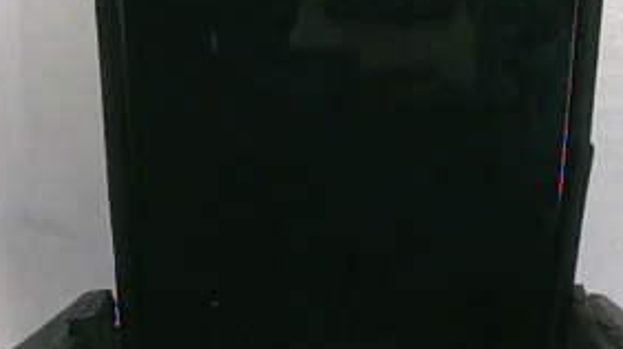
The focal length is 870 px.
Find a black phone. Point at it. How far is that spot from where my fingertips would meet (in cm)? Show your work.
Where the fingertips would meet: at (361, 315), depth ~ 14.9 cm
Black phone: at (341, 69), depth ~ 12.7 cm
Ahead = object depth - fingertip depth = 12.7 - 14.9 = -2.2 cm
Right of the fingertips ~ -0.3 cm
Down from the fingertips ~ -3.9 cm
Straight-line distance = sqrt(ahead**2 + right**2 + down**2) = sqrt((-2.2)**2 + (-0.3)**2 + (-3.9)**2) = 4.5 cm
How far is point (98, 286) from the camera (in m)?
0.171
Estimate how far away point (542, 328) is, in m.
0.141
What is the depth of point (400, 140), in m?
0.131
